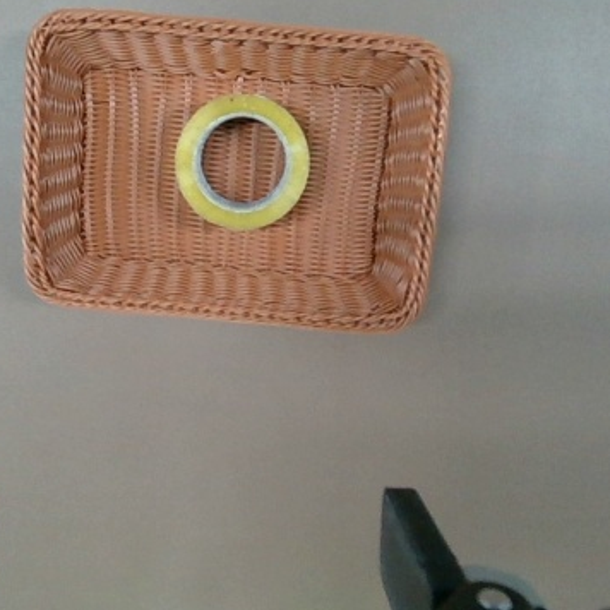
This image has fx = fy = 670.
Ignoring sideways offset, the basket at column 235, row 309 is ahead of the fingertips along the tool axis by 0.41 metres.
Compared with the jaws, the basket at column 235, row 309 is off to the right.
